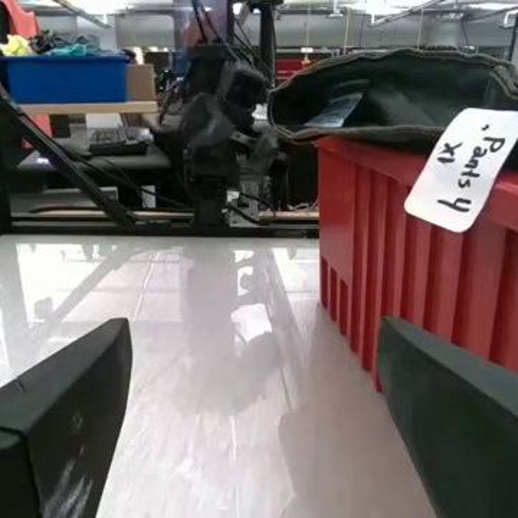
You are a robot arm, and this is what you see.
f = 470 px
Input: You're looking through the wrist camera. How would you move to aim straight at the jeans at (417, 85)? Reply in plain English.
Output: In its own frame, the gripper should go toward the jeans by 11.5 cm right and 5.7 cm up.
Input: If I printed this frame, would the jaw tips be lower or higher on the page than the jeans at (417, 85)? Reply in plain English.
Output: The jaw tips are lower in the frame.
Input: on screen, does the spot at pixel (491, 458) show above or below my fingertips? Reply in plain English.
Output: The spot at pixel (491, 458) appears below the fingertips in the camera image.
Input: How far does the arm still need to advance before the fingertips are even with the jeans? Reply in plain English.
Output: Along the tool axis, the jeans sit beyond the tool tip by 20.0 cm.
